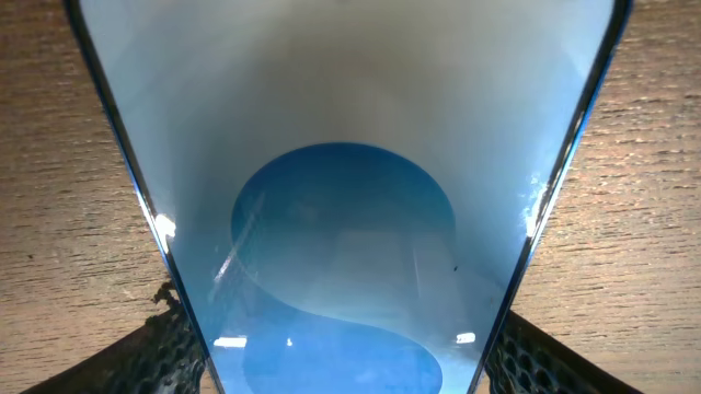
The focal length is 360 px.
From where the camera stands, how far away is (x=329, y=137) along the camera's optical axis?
6.5 centimetres

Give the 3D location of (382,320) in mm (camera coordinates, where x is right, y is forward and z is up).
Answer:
(8, 86, -30)

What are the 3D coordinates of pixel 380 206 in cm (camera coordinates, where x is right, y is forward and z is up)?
(0.6, 7.2, -0.2)

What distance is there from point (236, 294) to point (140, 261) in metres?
0.027

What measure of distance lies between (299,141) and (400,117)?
0.019 meters

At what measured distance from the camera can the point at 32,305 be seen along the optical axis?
0.097 m

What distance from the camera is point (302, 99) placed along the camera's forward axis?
0.061 m

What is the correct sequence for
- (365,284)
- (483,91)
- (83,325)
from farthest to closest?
(83,325), (365,284), (483,91)

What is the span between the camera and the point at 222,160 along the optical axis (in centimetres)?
6.8

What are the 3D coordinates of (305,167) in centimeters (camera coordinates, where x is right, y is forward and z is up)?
(-0.9, 6.8, 0.6)

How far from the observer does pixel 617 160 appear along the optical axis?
7.1cm

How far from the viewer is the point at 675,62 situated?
6.1 centimetres

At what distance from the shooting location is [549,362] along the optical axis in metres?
0.073

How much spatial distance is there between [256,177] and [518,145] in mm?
50

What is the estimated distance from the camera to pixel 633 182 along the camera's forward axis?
0.242 ft

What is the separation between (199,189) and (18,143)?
0.037 m

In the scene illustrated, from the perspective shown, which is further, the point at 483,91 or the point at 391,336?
the point at 391,336

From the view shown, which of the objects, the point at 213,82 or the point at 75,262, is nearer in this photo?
the point at 213,82

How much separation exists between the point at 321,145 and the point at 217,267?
0.125 ft

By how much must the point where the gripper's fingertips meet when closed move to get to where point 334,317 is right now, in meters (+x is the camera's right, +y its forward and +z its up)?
(-0.003, -0.010, 0.005)

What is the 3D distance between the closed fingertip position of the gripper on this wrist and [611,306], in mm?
72

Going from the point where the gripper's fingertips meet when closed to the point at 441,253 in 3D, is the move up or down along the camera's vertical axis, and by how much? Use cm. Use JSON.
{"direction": "up", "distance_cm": 2.2}

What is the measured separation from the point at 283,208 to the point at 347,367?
5.0 centimetres

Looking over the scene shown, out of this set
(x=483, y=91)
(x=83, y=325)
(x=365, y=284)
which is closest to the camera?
(x=483, y=91)

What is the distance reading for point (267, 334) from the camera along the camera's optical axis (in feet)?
0.289

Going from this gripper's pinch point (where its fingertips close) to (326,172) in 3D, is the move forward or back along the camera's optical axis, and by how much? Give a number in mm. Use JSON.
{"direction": "back", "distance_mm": 27}
